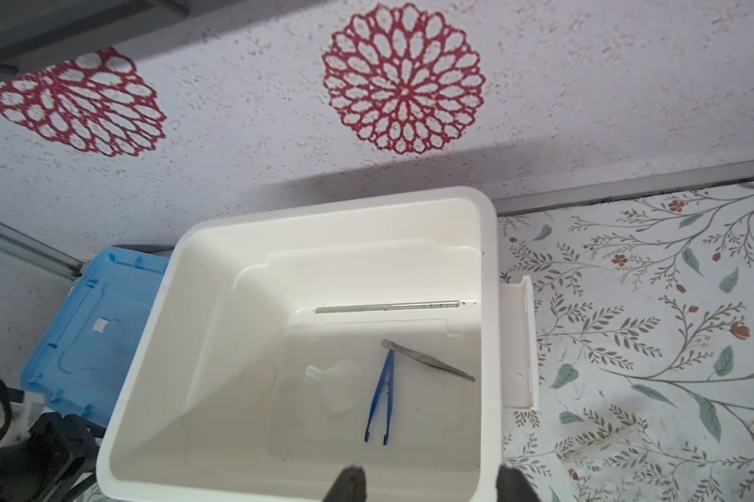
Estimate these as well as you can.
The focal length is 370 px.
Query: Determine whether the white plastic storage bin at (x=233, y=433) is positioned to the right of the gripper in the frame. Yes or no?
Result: no
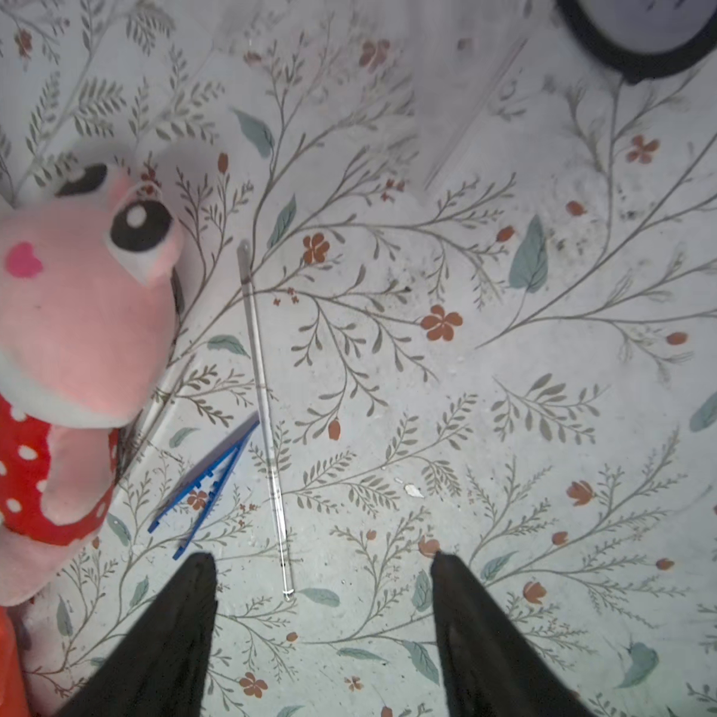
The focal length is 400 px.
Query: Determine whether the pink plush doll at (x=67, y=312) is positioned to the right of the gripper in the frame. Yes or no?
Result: no
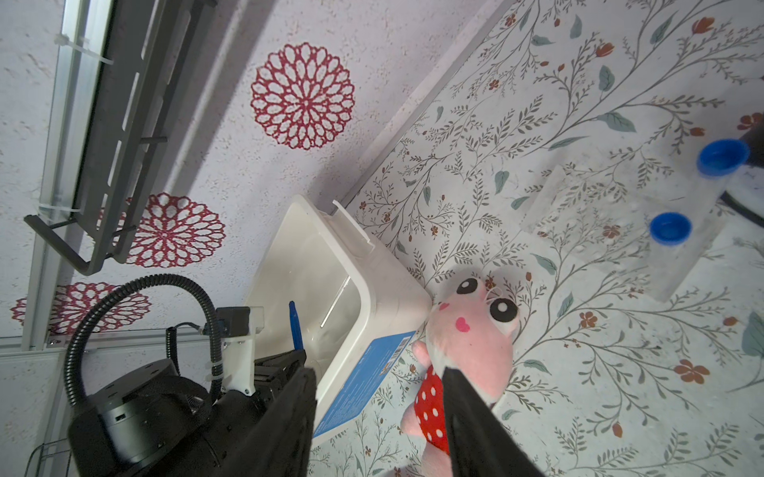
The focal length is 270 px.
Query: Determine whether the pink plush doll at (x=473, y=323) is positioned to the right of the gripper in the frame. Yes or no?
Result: yes
